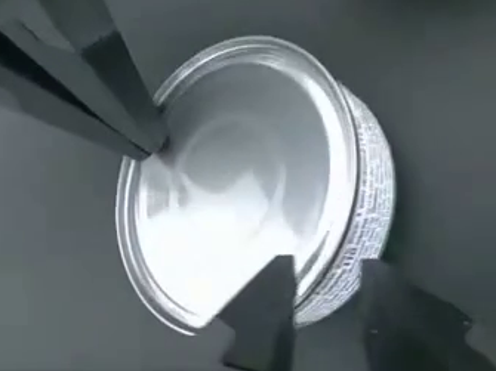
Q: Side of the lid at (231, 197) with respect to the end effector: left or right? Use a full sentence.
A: To center on the lid at (231, 197), the arm must translate left.
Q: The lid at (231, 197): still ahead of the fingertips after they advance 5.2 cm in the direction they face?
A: no
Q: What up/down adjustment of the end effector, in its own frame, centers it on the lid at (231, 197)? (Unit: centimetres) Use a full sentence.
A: The tool-frame vertical offset from the gripper line to the lid at (231, 197) comes out to 0.3 cm up.
